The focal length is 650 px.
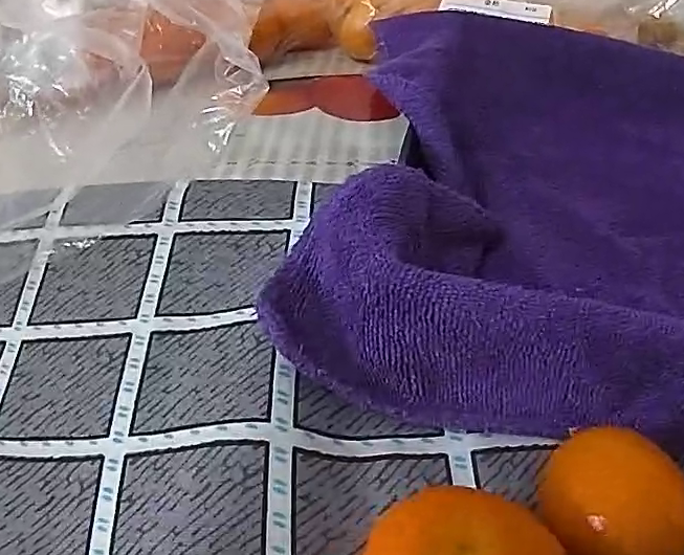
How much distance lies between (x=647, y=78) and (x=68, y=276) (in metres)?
0.253

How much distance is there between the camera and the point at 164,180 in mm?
218

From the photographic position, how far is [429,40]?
0.834 ft

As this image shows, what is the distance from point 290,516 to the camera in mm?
127

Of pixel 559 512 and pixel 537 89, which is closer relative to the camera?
pixel 559 512

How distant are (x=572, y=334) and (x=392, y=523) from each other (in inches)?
2.18

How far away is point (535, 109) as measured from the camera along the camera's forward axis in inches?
10.37

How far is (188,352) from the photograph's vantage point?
0.166 meters

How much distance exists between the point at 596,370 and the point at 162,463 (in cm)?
10.0

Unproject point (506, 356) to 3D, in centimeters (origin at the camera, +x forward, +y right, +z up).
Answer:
(13.4, 3.5, -1.7)

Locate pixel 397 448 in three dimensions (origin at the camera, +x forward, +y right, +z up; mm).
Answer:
(144, 13, -39)

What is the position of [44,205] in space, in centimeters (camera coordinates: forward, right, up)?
(20.8, -10.4, 2.9)

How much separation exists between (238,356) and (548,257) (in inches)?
3.79

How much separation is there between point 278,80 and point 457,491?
0.249 meters

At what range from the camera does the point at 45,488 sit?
137mm

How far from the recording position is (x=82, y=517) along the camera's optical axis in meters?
0.131

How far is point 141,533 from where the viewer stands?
127 mm

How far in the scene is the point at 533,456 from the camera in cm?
14.1

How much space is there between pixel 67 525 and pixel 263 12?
0.910 feet

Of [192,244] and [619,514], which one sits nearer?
[619,514]

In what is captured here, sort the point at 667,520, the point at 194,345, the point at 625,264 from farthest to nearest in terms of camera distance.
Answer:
the point at 625,264, the point at 194,345, the point at 667,520

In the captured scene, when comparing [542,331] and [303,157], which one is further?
[303,157]

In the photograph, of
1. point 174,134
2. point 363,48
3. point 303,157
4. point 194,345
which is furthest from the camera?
point 363,48
